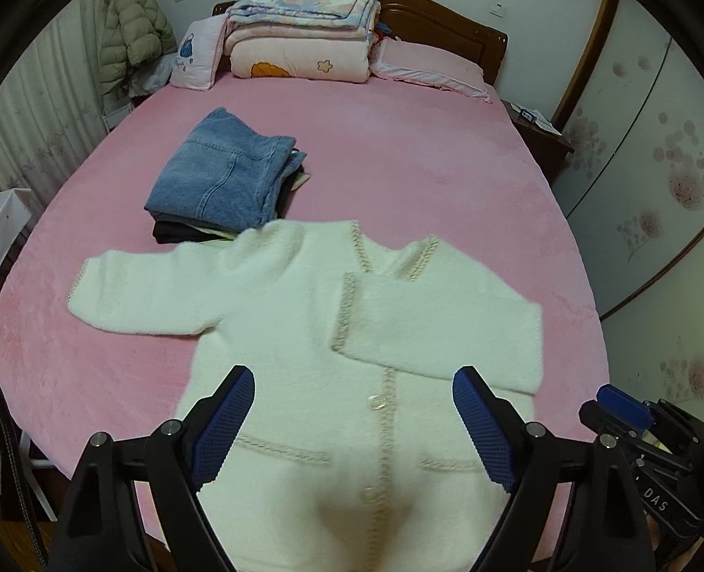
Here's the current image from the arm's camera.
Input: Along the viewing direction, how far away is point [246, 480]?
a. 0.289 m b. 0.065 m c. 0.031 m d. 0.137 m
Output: a. 0.289 m
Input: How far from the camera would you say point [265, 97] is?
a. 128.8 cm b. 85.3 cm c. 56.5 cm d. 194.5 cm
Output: b. 85.3 cm
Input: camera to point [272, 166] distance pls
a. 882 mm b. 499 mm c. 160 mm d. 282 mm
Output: b. 499 mm
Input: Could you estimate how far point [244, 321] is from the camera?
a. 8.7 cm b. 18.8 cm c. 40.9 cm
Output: c. 40.9 cm
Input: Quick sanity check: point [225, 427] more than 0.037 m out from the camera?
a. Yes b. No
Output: a. Yes
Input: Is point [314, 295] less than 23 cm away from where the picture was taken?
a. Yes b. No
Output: b. No
